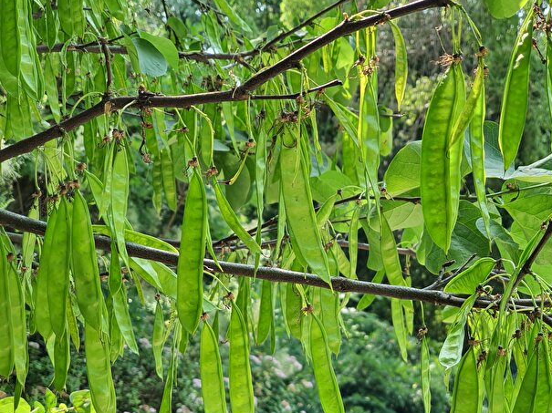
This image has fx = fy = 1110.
Please give distance of pixel [456, 110] from pixel [27, 63]. Answer in centimeters. Round it. Leave out the unit. 28
Order pixel [456, 110] and pixel [473, 244] by distance to the camera: which is closest? pixel [456, 110]
is pixel [27, 63] behind the flattened pod near [442, 159] depth-wise yes
Looking at this photo, what's the depth of pixel [536, 201]? Answer in centimeters. Round it. Leave out the unit. 70
